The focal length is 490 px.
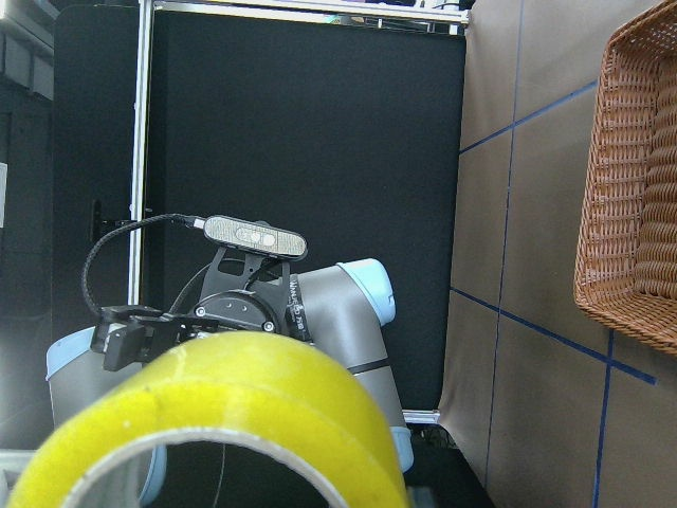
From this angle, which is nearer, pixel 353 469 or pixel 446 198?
pixel 353 469

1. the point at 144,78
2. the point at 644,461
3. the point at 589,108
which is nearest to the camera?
the point at 644,461

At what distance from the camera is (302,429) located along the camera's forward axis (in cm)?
10.5

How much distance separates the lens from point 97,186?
1.387 m

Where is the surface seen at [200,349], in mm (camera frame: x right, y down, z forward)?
(-37, 26, 130)

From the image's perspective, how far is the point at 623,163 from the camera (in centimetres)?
59.9

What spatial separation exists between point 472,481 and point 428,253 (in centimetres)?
62.0

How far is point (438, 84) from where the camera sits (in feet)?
4.701

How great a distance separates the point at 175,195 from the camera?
141.8 cm

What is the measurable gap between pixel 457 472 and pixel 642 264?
0.804m

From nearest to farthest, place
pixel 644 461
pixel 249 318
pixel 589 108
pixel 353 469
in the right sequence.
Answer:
pixel 353 469 < pixel 249 318 < pixel 644 461 < pixel 589 108

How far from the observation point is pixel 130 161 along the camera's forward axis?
1.388 meters

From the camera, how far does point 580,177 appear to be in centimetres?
76.4

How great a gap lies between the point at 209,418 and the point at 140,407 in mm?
16

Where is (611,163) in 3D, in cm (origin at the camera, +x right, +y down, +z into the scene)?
(33.5, -11.0, 60.2)

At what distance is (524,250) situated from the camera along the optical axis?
3.127 feet

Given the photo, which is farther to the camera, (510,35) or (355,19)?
(355,19)

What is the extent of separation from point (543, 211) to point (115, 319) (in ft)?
2.496

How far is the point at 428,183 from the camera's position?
144.9 cm

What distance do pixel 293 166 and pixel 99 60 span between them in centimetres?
61.4

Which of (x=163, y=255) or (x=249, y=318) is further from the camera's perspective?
(x=163, y=255)

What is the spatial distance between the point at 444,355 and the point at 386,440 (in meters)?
1.404

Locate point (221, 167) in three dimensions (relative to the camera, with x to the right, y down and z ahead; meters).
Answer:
(-0.343, -0.246, 1.420)
